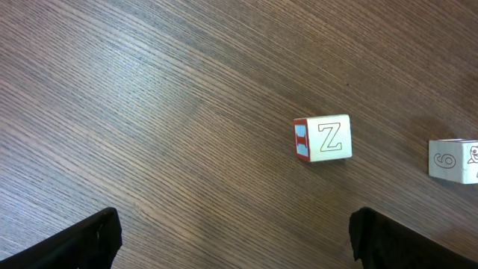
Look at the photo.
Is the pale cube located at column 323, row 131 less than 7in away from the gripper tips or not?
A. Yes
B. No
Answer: A
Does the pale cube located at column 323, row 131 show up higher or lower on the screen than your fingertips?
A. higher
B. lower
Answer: A
